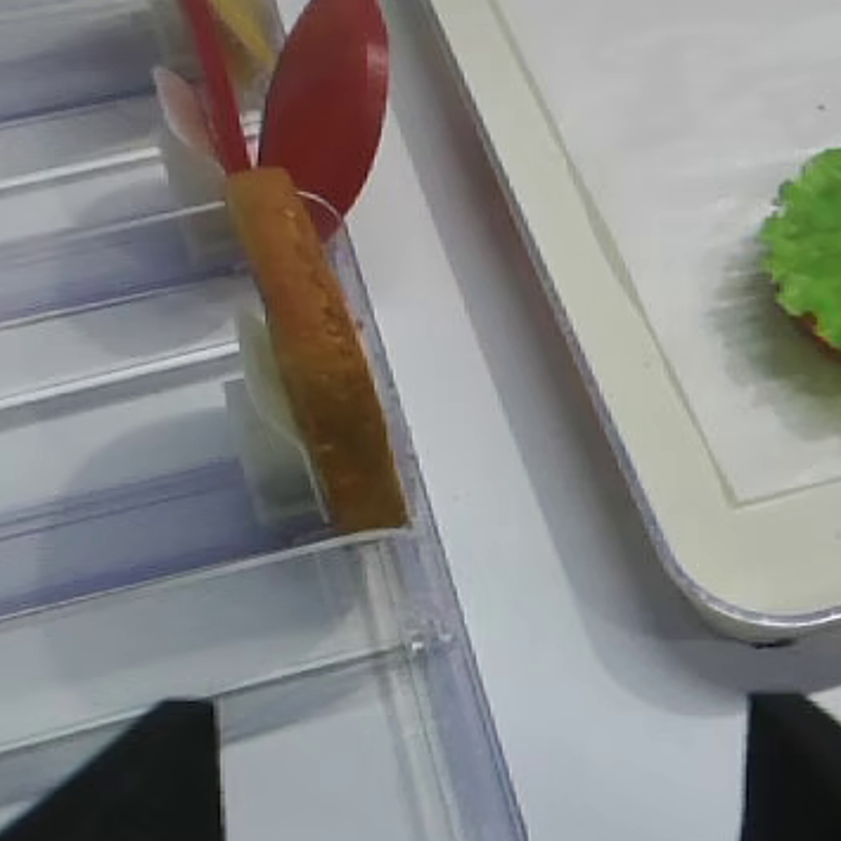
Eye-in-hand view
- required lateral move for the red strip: Left.
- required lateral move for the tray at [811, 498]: Right.
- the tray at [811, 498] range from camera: 0.331 m.
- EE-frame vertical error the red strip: 0.047 m up.
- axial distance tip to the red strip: 0.258 m.
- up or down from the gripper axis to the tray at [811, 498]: Down.
